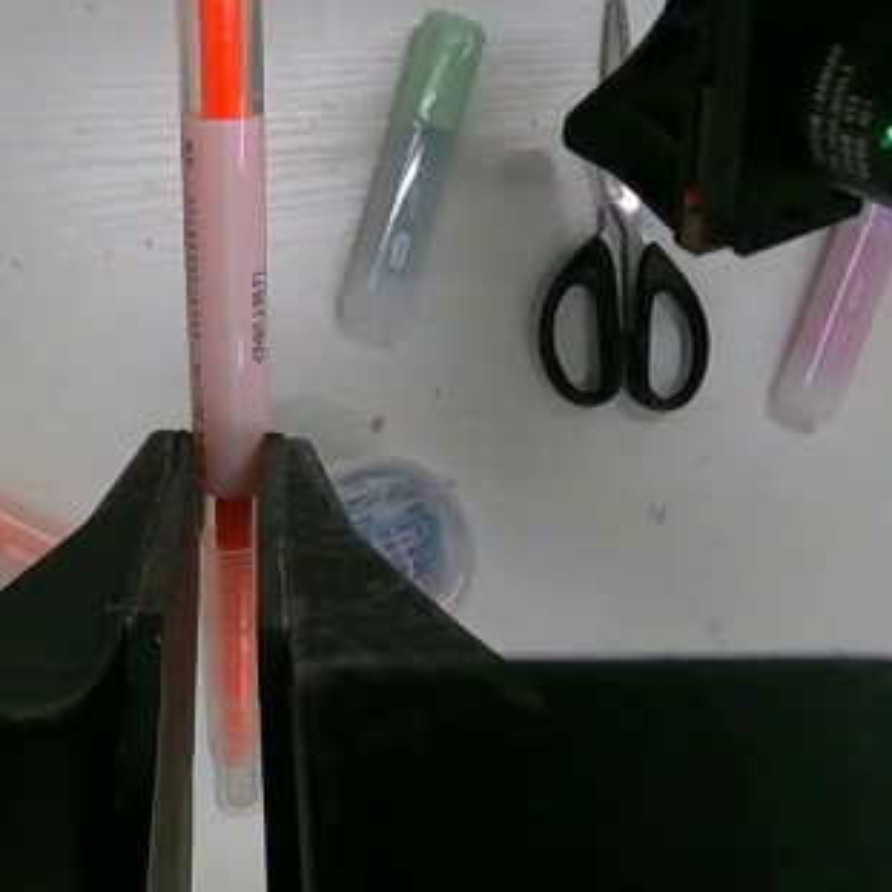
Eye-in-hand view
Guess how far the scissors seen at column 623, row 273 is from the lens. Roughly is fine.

0.40 meters

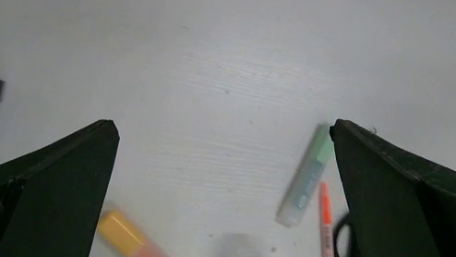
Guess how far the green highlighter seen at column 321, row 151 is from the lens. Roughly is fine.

0.39 meters

